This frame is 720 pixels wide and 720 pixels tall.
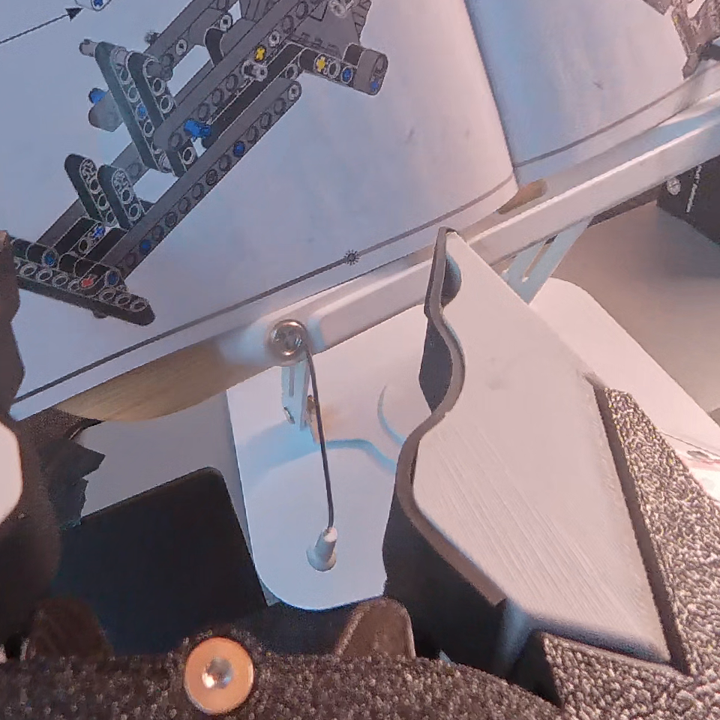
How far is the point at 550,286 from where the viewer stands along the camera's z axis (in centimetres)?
40.8

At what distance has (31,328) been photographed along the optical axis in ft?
0.482

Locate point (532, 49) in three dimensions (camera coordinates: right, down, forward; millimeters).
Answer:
(47, -91, 179)

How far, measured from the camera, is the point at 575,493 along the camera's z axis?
0.083 meters

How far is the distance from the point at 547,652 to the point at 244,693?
3.0 cm

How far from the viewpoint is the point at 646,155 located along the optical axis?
0.199 m

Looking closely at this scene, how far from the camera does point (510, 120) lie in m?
0.187

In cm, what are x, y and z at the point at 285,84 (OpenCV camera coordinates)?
(-2.0, -7.2, 14.9)

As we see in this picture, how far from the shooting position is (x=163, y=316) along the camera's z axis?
158 millimetres

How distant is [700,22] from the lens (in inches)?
7.85

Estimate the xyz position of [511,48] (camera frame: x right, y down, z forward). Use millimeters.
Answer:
(42, -92, 179)

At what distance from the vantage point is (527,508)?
80 mm

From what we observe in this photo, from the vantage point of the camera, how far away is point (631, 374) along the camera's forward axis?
0.355m
